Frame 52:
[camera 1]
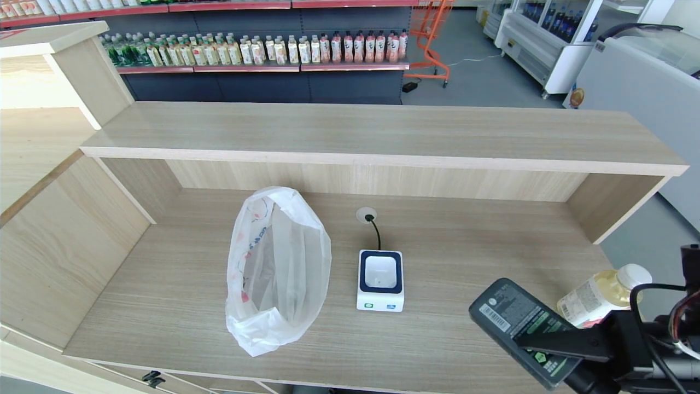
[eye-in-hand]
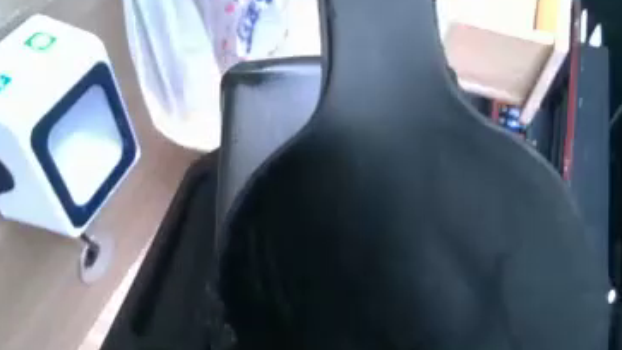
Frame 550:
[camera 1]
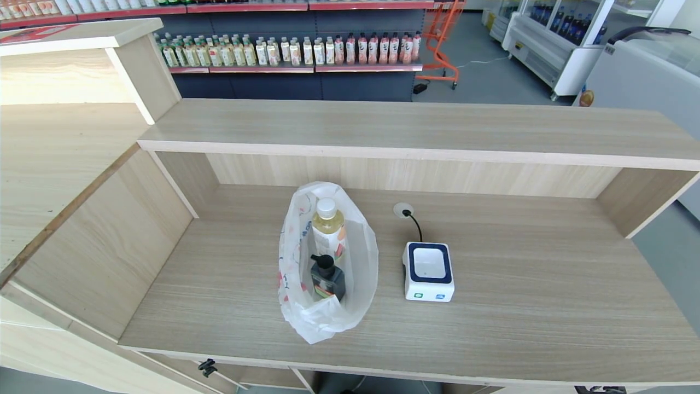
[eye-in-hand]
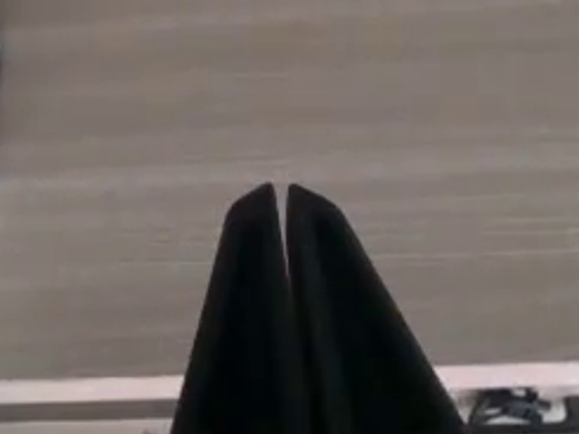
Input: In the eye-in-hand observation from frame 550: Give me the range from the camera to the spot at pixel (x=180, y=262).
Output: 41.3 centimetres.
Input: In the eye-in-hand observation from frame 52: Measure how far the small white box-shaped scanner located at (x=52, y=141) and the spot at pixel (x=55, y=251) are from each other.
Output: 17.7 centimetres.
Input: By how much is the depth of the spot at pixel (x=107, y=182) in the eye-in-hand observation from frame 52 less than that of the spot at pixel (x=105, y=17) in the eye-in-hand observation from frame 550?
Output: 12.6 centimetres.
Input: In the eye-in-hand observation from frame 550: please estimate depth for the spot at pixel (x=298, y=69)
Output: 49.6 centimetres.
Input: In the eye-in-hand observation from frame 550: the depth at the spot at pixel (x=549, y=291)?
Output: 41.2 centimetres.
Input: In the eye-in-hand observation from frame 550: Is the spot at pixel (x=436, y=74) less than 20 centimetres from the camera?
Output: No.
